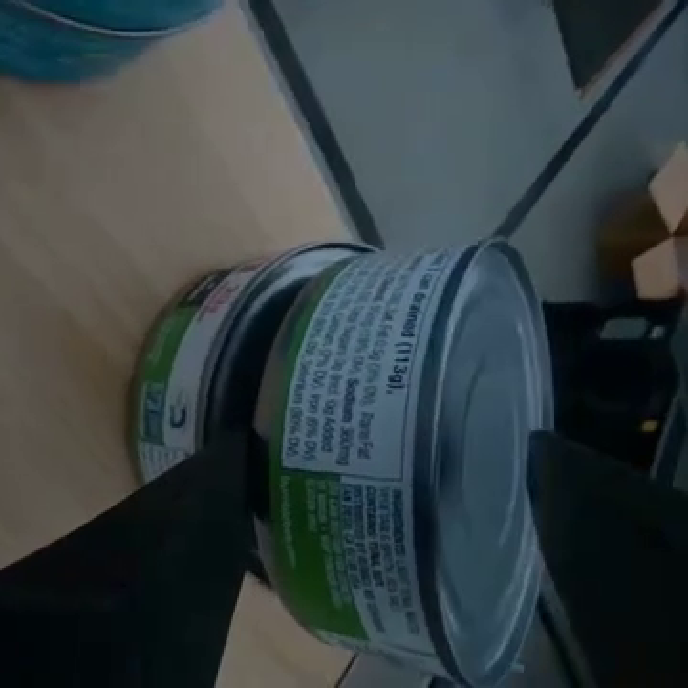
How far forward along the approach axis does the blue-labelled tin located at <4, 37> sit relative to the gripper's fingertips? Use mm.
around 22 mm

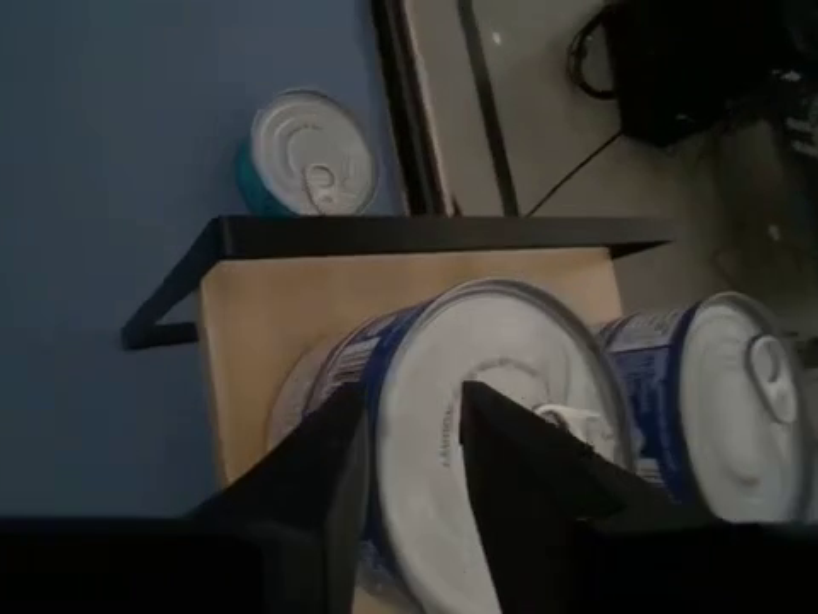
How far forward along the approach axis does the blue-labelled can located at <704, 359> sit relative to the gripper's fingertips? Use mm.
around 74 mm

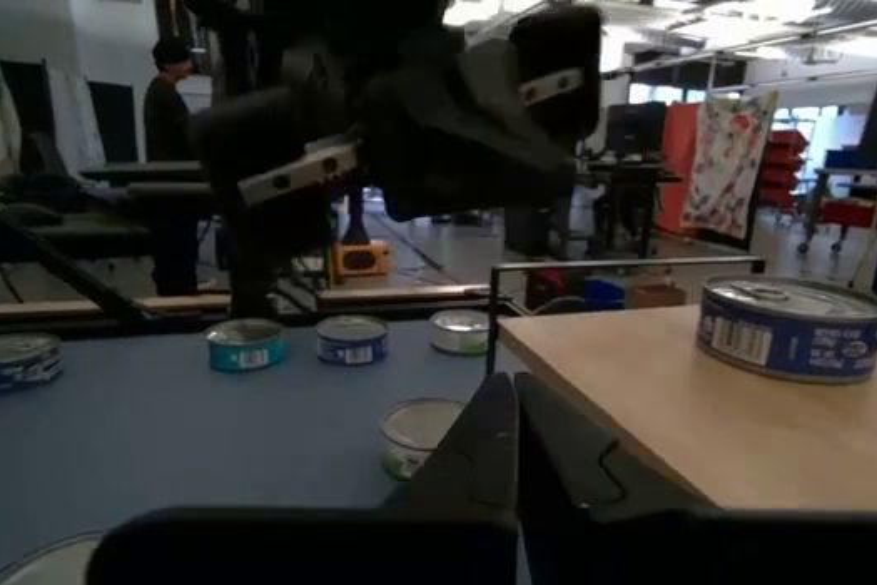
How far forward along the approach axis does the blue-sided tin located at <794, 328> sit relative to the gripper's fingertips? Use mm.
around 133 mm

